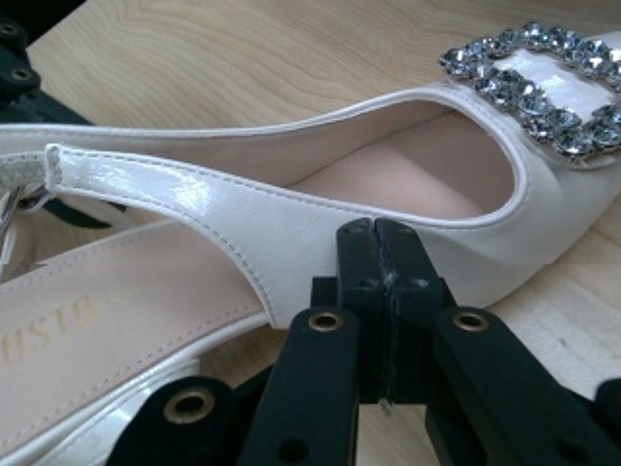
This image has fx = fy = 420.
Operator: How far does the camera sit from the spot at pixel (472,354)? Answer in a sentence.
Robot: Judging by eye, the spot at pixel (472,354) is 63 millimetres from the camera.
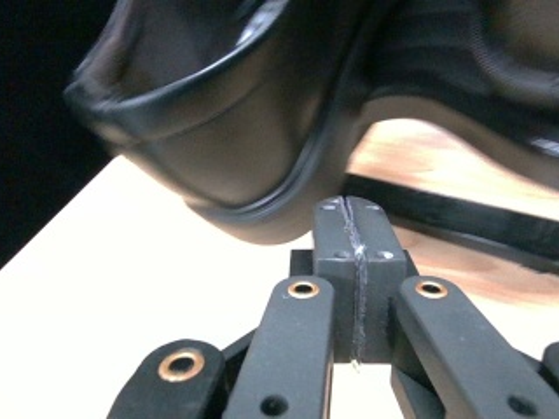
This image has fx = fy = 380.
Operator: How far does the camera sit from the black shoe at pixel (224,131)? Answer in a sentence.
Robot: Judging by eye, the black shoe at pixel (224,131) is 132 millimetres from the camera.
